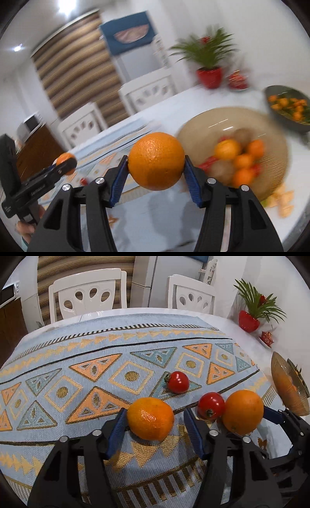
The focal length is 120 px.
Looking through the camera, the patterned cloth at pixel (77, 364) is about 15.3 cm away.
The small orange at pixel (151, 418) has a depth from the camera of 9.6 cm.
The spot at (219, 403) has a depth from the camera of 12.1 cm.
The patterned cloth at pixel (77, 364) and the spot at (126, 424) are 12.0 cm apart.
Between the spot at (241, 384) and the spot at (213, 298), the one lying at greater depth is the spot at (213, 298).
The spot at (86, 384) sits 13.8 cm from the camera.
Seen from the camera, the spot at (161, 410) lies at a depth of 10.4 cm.
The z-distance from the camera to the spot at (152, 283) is 75.9 cm.
